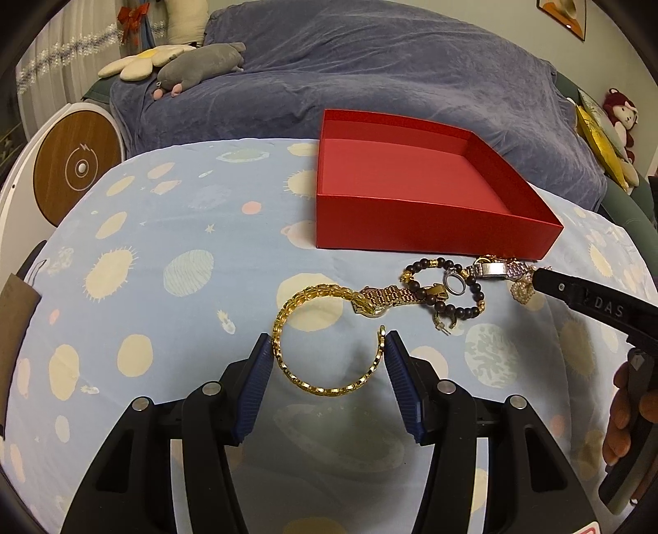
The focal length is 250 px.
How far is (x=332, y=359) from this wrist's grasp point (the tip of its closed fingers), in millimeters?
23

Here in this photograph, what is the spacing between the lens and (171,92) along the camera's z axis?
2.204ft

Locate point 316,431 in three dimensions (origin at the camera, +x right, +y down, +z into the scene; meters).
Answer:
(-0.008, 0.084, 0.120)

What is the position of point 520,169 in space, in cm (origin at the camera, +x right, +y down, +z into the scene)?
(68.8, -38.9, 67.4)

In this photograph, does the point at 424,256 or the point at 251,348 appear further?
the point at 424,256

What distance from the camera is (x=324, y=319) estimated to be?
16.5 centimetres

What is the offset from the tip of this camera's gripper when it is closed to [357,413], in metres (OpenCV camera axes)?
(0.015, 0.042, -0.003)

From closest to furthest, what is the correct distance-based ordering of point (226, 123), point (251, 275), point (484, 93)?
point (251, 275) < point (226, 123) < point (484, 93)

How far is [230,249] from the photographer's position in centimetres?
19.9

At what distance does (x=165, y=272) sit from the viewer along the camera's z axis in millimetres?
181

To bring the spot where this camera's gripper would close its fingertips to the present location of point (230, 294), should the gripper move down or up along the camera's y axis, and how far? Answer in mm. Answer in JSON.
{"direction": "up", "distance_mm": 22}

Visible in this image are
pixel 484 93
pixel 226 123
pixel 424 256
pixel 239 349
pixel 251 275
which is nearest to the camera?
pixel 239 349

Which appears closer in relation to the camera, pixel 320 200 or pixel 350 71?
pixel 320 200

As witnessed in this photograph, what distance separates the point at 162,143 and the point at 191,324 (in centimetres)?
96.9

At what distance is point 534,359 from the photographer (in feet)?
0.48

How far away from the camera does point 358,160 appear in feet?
0.99

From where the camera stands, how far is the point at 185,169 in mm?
288

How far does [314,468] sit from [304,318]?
9.4 centimetres

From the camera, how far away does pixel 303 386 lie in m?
0.12

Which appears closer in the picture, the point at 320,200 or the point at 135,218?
the point at 320,200

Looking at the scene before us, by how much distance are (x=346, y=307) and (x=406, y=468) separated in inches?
4.39

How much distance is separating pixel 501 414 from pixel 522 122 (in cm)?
118.6

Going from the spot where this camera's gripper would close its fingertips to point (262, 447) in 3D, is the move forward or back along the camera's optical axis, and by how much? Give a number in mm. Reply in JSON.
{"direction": "back", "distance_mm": 19}

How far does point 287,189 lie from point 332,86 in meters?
0.67

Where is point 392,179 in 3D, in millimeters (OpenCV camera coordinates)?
(73, -114, 279)

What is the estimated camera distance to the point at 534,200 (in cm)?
20.9

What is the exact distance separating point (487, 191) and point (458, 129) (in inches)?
4.90
